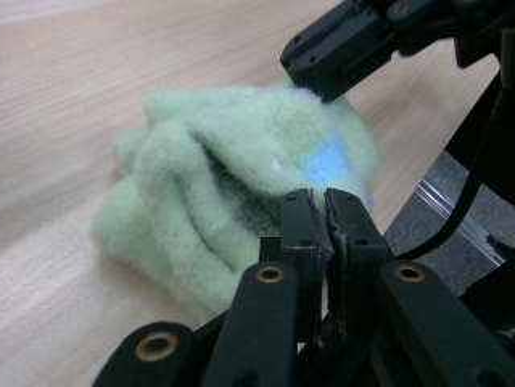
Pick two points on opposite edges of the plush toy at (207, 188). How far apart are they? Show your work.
Real span ≈ 9.3 cm
Opposite edges: (116, 255), (322, 104)
Span in pixels = √((322 − 116)² + (255 − 104)²) = 255 px
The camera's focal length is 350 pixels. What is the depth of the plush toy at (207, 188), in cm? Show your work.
Depth = focal length × real span / span in pixels = 350 × 9.3 / 255 = 12.8 cm
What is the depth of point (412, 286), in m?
0.065
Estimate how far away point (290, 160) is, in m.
0.116
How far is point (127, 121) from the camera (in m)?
0.155
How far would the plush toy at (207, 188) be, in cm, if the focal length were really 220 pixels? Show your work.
Depth = focal length × real span / span in pixels = 220 × 9.3 / 255 = 8.0 cm
